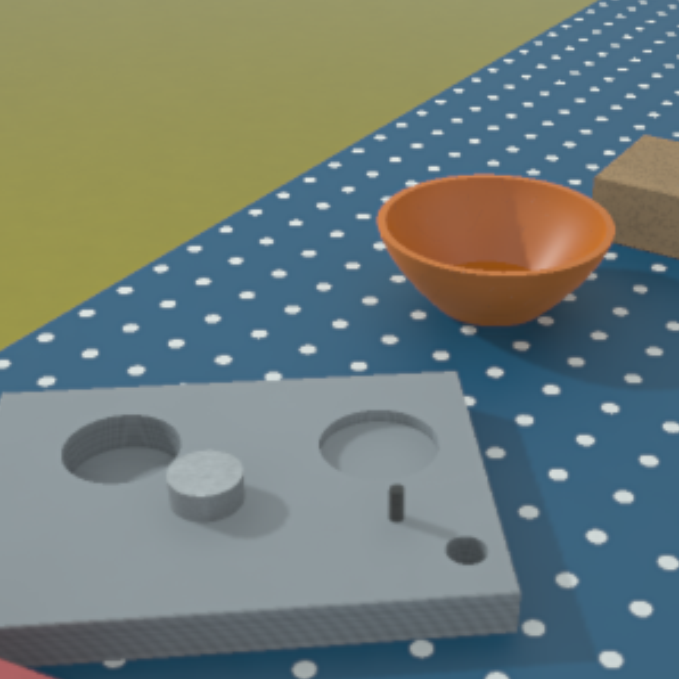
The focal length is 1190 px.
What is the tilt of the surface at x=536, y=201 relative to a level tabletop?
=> 65 deg.
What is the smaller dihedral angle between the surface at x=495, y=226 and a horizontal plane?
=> 54 deg.
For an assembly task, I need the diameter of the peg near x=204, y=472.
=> 1.0 inches.
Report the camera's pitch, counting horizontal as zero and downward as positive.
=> 31 deg.
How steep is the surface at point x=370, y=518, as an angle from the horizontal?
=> 0 deg.
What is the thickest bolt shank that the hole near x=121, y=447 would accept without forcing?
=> 1.6 inches.
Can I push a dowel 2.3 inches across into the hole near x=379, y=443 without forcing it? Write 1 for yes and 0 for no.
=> 0
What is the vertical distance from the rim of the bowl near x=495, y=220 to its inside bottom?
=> 1.3 inches.
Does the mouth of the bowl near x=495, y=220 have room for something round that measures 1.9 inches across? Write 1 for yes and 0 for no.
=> 1
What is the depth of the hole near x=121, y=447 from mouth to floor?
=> 0.6 inches.
